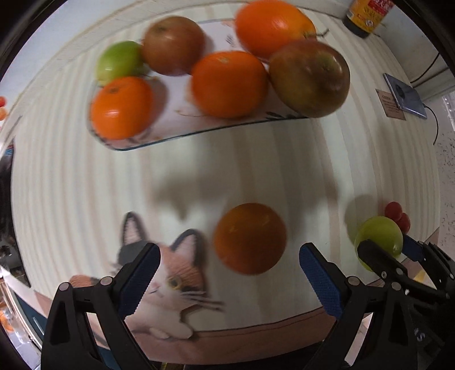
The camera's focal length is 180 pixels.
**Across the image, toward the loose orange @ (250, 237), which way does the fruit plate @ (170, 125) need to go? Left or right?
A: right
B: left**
A

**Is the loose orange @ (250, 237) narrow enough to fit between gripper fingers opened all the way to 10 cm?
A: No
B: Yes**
B

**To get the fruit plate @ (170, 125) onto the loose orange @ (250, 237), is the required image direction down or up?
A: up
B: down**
B

